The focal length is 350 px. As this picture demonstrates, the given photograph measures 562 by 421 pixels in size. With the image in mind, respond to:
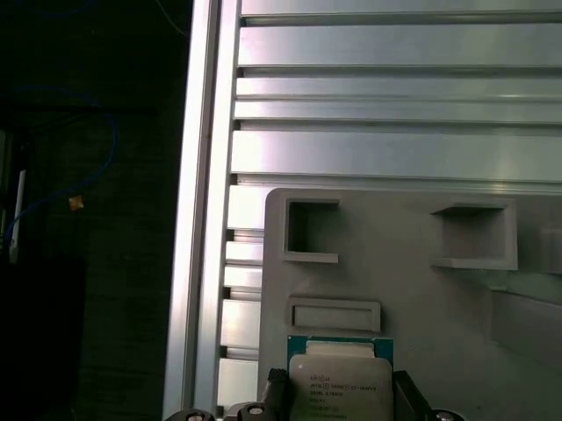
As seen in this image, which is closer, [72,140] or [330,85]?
[330,85]

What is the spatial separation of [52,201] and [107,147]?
0.245 metres

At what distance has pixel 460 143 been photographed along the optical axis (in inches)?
9.10

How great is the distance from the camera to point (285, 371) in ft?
0.420

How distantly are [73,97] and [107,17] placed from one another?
0.296 meters

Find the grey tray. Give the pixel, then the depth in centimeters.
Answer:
(421, 289), 21.9 centimeters

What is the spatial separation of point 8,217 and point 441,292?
108.4cm

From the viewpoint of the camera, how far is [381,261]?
223mm

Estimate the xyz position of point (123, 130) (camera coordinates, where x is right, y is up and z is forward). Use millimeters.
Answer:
(-502, 269, 1097)

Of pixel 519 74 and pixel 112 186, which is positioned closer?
pixel 519 74

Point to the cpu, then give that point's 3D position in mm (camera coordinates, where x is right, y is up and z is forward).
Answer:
(341, 386), at (21, -61, 122)

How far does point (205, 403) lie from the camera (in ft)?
0.767

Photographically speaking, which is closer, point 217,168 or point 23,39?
point 217,168

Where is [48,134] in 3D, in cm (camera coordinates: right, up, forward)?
(-75.6, 26.1, 111.8)

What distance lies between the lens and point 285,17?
25.3 cm

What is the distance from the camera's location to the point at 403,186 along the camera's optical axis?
23.4 cm

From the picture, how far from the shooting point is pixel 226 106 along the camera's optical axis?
25.0 centimetres

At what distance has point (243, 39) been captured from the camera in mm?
254

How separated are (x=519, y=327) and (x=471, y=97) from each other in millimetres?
149
